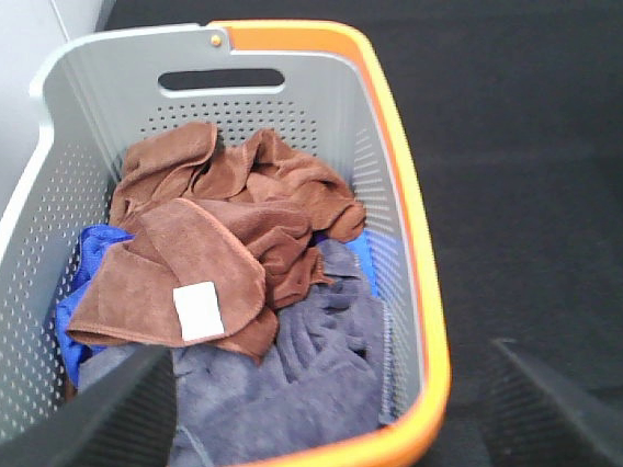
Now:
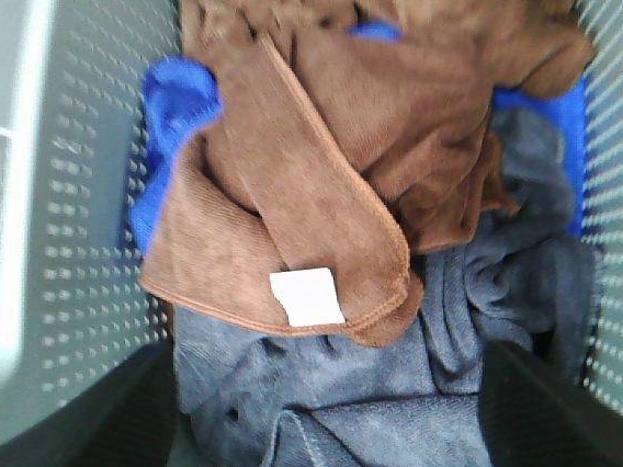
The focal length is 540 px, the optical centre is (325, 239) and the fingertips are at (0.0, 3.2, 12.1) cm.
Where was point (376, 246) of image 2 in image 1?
[244, 277]
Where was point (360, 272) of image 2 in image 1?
[233, 295]
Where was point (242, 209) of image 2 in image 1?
[154, 262]
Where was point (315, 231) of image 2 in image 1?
[204, 270]
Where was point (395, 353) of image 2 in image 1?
[261, 376]
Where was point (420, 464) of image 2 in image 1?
[282, 435]
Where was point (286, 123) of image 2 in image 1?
[187, 216]
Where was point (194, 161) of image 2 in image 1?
[120, 248]
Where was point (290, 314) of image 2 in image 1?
[184, 325]
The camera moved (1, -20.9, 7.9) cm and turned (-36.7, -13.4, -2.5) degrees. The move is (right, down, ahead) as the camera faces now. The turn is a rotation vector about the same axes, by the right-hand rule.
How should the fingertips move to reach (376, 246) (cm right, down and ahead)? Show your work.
Same point in image 1: (244, 277)
Lens distortion: small
With the camera's turn undone = (244, 277) rotated by (36.7, 13.4, 2.5) degrees = (380, -109)
Disparity in y = -109 − 246 = -355 px
Pixels from centre = -109 − 239 = -348 px
Depth = (focal length × move down − pixels from centre × move ahead) ÷ disparity = (540 × (-20.9) − (-348) × 7.9) ÷ (-355) = (-11286 − (-2749.2)) ÷ (-355) = -8536.8 ÷ (-355) = 24.0 cm
Right of the camera = (x − centre x) × depth ÷ focal length = (376 − 325) × 24.0 ÷ 540 = 2.3 cm
Down from the camera = (y − centre y) × depth ÷ focal length = (246 − 239) × 24.0 ÷ 540 = 0.3 cm
From the fingertips = (right, down, depth) − fingertips = (2.3, 0.3, 24.0) − (0.0, 3.2, 12.1) = (2.3, -2.9, 11.9) cm
Between the fingers? no
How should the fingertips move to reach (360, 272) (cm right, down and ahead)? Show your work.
Same point in image 1: (233, 295)
Lens distortion: small
With the camera's turn undone = (233, 295) rotated by (36.7, 13.4, 2.5) degrees = (367, -85)
Disparity in y = -85 − 272 = -357 px
Pixels from centre = -85 − 239 = -324 px
Depth = (focal length × move down − pixels from centre × move ahead) ÷ disparity = (540 × (-20.9) − (-324) × 7.9) ÷ (-357) = (-11286 − (-2559.6)) ÷ (-357) = -8726.4 ÷ (-357) = 24.4 cm
Right of the camera = (x − centre x) × depth ÷ focal length = (360 − 325) × 24.4 ÷ 540 = 1.6 cm
Down from the camera = (y − centre y) × depth ÷ focal length = (272 − 239) × 24.4 ÷ 540 = 1.5 cm
From the fingertips = (right, down, depth) − fingertips = (1.6, 1.5, 24.4) − (0.0, 3.2, 12.1) = (1.6, -1.7, 12.3) cm
Between the fingers? no
